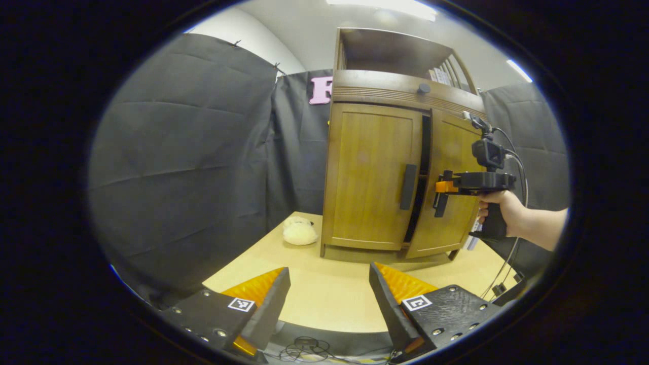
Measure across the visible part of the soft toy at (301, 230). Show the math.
True size ≈ 14.4 cm
Opposite edges: (283, 230), (315, 230)
Size in the image = 315 - 283 = 32 px
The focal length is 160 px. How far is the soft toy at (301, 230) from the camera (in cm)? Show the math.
Depth = focal length × true size / size in the image = 160 × 14.4 / 32 = 72.0 cm
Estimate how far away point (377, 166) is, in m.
0.470
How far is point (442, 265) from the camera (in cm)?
49.4
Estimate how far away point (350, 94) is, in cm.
44.5
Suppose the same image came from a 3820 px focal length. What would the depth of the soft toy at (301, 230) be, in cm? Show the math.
Depth = focal length × true size / size in the image = 3820 × 14.4 / 32 = 1719.0 cm
